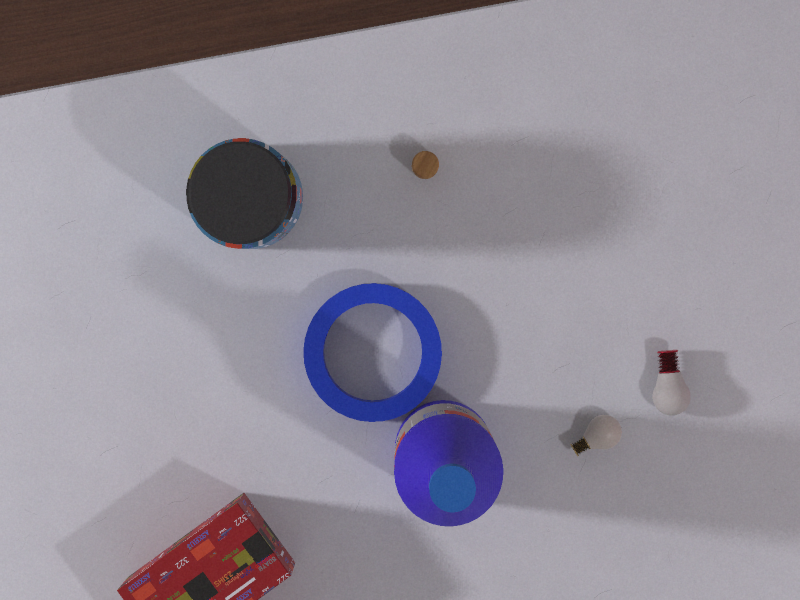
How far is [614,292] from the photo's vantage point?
1.762 m

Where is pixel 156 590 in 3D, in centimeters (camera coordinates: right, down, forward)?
(-18.1, 21.6, 169.3)

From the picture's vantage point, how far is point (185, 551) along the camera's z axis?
1.692 meters

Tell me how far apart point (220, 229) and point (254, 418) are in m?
0.198

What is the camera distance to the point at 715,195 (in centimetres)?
176.0

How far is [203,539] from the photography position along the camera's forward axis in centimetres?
169.2

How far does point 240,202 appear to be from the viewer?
1626 mm

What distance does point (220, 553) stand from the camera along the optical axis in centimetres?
169.2

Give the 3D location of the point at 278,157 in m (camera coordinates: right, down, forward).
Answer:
(-0.088, -0.103, 1.643)

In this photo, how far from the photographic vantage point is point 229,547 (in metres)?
1.692

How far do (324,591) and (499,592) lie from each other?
13.6 centimetres

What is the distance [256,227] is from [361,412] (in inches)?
7.60

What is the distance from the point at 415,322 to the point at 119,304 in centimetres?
23.1

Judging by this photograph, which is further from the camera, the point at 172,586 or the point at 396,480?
the point at 172,586

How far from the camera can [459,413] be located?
5.350ft

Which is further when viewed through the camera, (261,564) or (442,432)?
(261,564)
